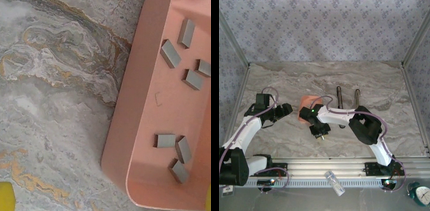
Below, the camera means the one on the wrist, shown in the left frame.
Side offset from my fingertips to the tray seen at (141, 71) (centimeters)? No need to be exact. Digits only. Positive means right.
2
20 centimetres forward along the gripper axis — would that still leave it short of the tray seen at (141, 71)?
Nope
